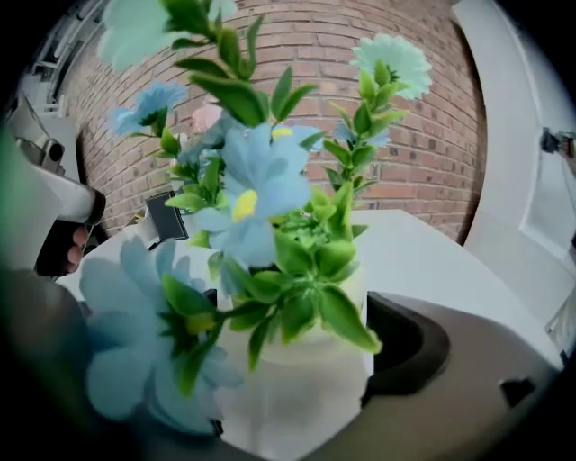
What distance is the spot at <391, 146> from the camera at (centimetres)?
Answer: 31.2
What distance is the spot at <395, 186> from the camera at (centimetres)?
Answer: 36.4
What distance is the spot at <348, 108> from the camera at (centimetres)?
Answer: 27.6
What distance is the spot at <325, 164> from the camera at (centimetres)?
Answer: 34.7
